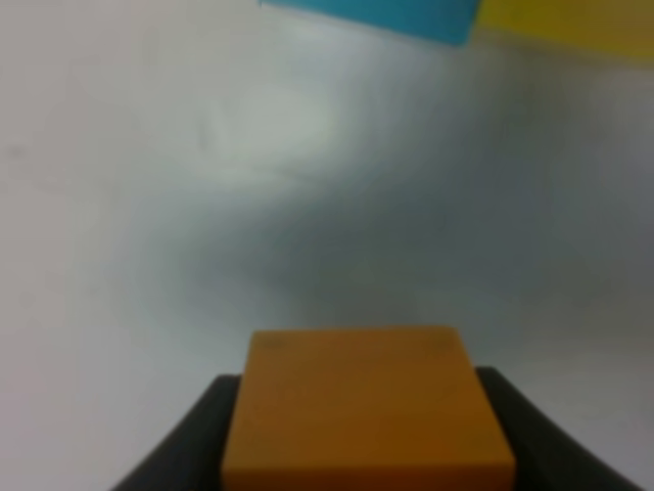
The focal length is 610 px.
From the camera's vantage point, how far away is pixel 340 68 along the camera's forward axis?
0.489ft

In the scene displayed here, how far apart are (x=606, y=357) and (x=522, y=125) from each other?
0.063 metres

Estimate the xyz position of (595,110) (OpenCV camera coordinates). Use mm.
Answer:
(63, -32, 146)

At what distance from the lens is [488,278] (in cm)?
15.7

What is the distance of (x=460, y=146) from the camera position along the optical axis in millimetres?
151

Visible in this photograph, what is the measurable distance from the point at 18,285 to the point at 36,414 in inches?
1.53

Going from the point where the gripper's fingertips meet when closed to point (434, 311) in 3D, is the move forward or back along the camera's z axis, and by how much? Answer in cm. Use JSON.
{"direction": "forward", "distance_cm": 4.1}

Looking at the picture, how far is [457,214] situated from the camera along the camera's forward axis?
0.155 m

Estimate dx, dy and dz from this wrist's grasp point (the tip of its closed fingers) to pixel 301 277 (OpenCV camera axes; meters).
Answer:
(-0.011, -0.023, 0.042)

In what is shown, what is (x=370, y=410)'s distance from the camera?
0.321ft

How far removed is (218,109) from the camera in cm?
15.6

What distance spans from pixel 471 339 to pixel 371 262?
0.033m

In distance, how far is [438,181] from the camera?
15.4cm

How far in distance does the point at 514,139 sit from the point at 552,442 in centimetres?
8.0

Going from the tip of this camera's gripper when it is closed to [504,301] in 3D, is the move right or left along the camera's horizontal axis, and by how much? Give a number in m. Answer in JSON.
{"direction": "right", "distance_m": 0.041}

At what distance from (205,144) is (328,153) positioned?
32 mm

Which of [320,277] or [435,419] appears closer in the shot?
[435,419]

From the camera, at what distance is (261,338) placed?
0.389ft

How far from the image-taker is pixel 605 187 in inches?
5.89

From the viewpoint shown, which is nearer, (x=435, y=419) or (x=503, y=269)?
(x=435, y=419)

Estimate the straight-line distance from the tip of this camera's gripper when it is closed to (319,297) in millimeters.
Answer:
47

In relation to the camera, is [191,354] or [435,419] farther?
[191,354]

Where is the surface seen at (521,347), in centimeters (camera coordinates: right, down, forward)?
(5.1, 2.5, 16.1)

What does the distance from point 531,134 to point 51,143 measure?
12.2 centimetres

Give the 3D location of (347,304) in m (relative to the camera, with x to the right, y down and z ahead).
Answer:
(0.006, 0.014, 0.162)
